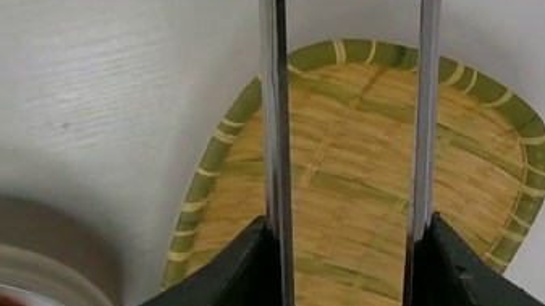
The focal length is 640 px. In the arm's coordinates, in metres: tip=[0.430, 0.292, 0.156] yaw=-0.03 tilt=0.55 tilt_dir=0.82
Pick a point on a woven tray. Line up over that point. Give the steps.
Woven tray: pixel (353, 86)
Where the gripper would land: (248, 82)
Error right in the picture ~ 0.045 m
Error up in the picture ~ -0.014 m
Picture right, in the arm's axes = (cos(yaw), sin(yaw)) = (cos(-0.03), sin(-0.03)) = (1.000, -0.030)
Picture up, in the arm's axes = (-sin(yaw), cos(yaw)) = (0.030, 1.000)
Move = error right * picture right + error up * picture up = 0.045 * (1.000, -0.030) + (-0.014) * (0.030, 1.000) = (0.045, -0.015) m
New position = tip + move = (0.430, 0.292) + (0.045, -0.015) = (0.475, 0.277) m
Length of the move = sqrt(0.045**2 + (-0.015)**2) = 0.047 m
Lined up to begin with (within 0.02 m)? 0.047 >= 0.02, so no
